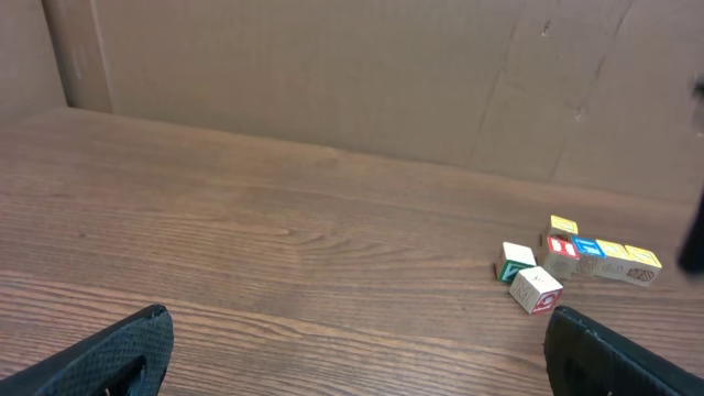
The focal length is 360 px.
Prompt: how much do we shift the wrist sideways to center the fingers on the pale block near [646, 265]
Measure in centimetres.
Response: 32.1 centimetres to the right.

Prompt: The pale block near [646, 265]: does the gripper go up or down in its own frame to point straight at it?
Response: Move down.

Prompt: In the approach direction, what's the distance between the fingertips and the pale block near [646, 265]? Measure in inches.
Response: 9.7 inches more.

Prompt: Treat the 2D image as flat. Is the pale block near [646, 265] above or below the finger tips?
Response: In the 2D image, the pale block near [646, 265] is above the finger tips.

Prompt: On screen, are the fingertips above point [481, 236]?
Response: No.

